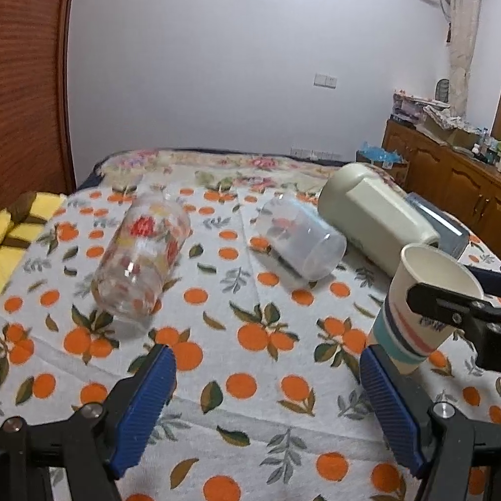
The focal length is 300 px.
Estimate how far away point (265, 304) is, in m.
0.261
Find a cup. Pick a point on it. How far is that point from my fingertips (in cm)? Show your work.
Where the fingertips would meet: pixel (268, 347), depth ≈ 13.1 cm
Cup: pixel (308, 243), depth ≈ 27.2 cm
Forward = object depth − fingertip depth = 27.2 − 13.1 = 14.1 cm
Right of the fingertips ≈ 3.6 cm
Down from the fingertips ≈ -5.8 cm
Distance = √(forward² + right² + down²) = √(14.1² + 3.6² + (-5.8)²) = 15.7 cm
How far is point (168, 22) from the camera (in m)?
1.403
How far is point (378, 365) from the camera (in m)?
0.096
